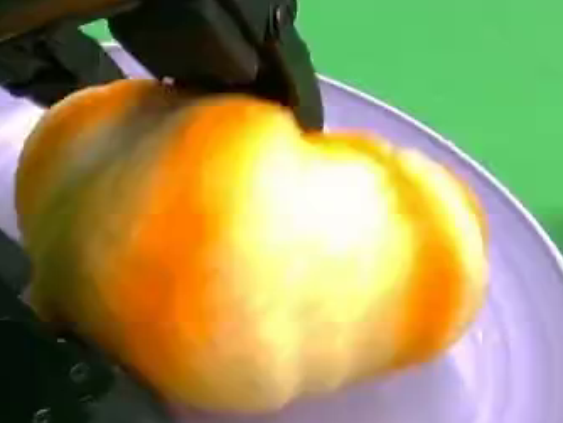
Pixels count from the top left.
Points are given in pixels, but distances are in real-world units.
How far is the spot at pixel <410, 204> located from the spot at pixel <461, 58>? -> 28.1 centimetres.
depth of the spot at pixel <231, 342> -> 11.6 centimetres.
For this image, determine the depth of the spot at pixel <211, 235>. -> 11.4 centimetres.
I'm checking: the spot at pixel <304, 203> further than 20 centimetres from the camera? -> Nope.
